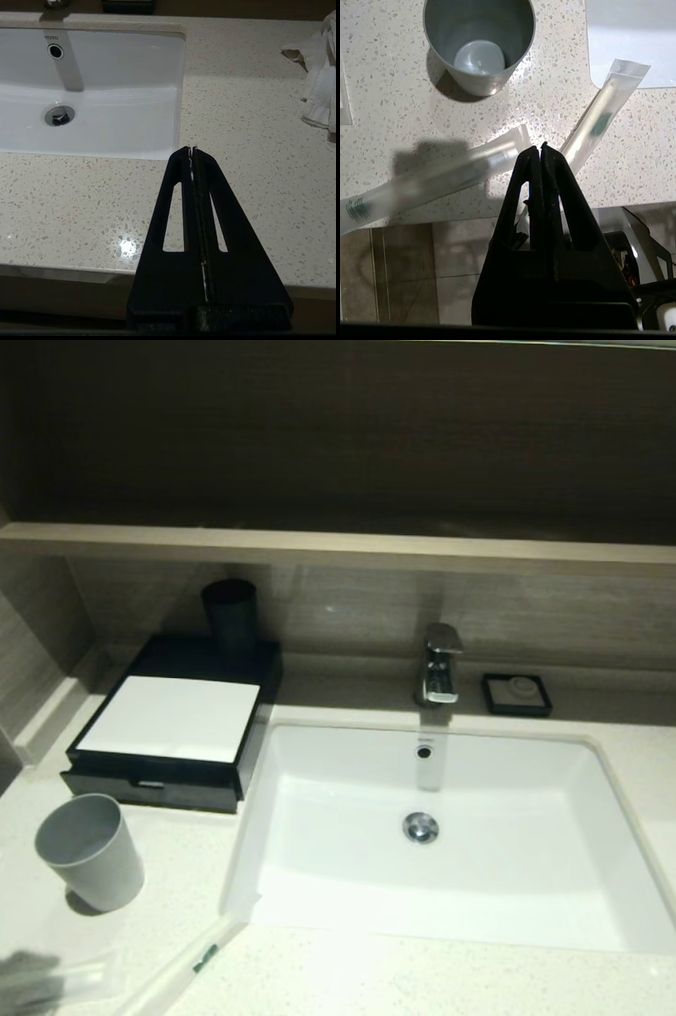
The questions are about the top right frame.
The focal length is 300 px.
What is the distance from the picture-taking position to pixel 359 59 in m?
0.309

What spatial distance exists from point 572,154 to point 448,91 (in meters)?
0.143

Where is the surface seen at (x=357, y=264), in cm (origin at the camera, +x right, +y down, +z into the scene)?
(-28.2, 18.2, 57.1)

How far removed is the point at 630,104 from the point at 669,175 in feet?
0.301

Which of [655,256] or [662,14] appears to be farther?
[655,256]

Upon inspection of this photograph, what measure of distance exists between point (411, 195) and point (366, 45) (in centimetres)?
15.8

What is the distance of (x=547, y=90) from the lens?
325 mm

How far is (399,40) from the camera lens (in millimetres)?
312

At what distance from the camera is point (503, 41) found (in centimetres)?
30.3

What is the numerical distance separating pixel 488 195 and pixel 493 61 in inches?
5.51

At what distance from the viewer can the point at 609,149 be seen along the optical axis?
33.1cm

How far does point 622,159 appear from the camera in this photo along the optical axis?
1.092ft

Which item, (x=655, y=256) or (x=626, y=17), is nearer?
(x=626, y=17)

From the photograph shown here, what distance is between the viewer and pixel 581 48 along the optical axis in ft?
1.074

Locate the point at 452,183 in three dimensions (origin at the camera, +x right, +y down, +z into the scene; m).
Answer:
(-0.056, 0.016, 0.308)

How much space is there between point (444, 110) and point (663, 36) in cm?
25.4

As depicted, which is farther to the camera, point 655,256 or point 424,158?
point 655,256

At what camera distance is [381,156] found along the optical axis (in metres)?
0.313

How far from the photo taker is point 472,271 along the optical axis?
1196 millimetres

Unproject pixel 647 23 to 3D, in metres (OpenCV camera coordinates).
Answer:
(0.154, -0.160, 0.333)

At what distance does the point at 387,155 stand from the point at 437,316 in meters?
1.038
